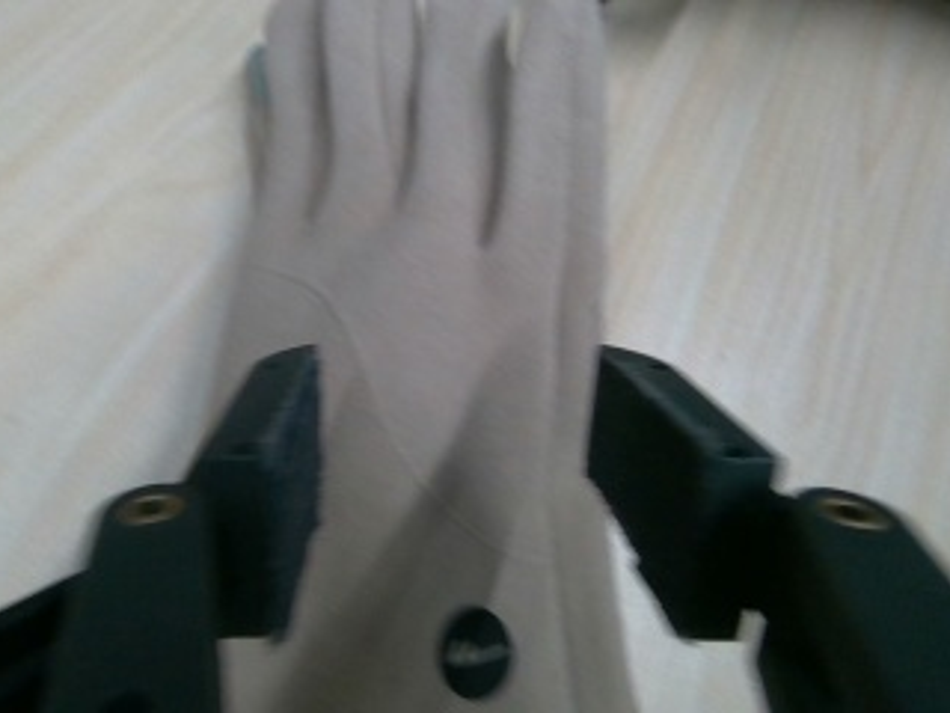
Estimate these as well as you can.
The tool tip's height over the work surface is 1.8 inches.
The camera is 6.0 inches above the work surface.
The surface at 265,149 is 0.0 inches above the work surface.
